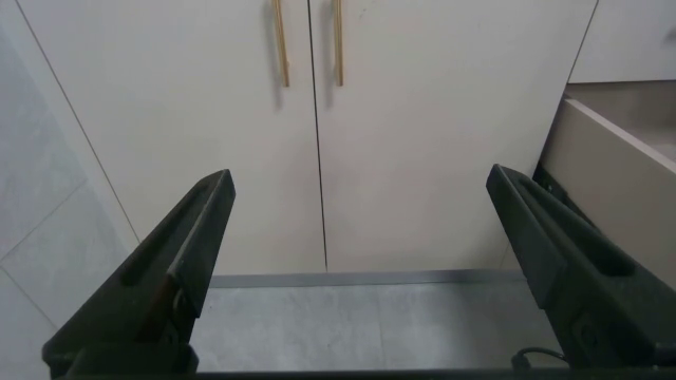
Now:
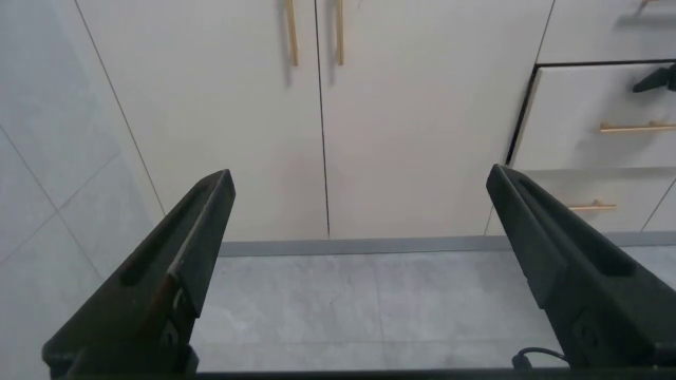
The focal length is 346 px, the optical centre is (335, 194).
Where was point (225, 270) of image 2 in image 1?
[212, 305]
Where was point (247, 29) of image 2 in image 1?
[228, 43]
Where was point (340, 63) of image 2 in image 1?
[339, 84]
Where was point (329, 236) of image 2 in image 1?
[326, 270]
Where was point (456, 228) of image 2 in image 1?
[469, 261]
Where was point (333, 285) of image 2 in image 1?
[331, 323]
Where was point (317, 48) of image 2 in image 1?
[312, 65]
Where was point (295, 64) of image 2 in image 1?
[286, 84]
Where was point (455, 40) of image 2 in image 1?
[476, 56]
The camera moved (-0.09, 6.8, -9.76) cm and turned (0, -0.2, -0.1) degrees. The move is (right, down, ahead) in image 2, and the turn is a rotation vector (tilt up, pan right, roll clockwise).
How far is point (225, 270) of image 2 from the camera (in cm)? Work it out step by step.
Same point in image 1: (212, 305)
Lens distortion: small
Corrected for the turn = (212, 305) rotated by (0, 0.2, 0.1) degrees = (213, 305)
Parallax in y = 305 - 270 = 35 px
Pixels from centre = 305 - 194 = 111 px
Depth = (focal length × move down - pixels from centre × move ahead) / parallax = (346 × 6.8 - 111 × (-9.76)) / 35 = (2352.8 - (-1083.36)) / 35 = 3436.16 / 35 = 98.2 cm
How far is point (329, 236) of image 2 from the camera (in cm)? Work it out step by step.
Same point in image 1: (326, 270)
Lens distortion: small
Corrected for the turn = (326, 270) rotated by (0, 0.2, 0.1) degrees = (327, 270)
Parallax in y = 270 - 236 = 34 px
Pixels from centre = 270 - 194 = 76 px
Depth = (focal length × move down - pixels from centre × move ahead) / parallax = (346 × 6.8 - 76 × (-9.76)) / 34 = (2352.8 - (-741.76)) / 34 = 3094.56 / 34 = 91.0 cm
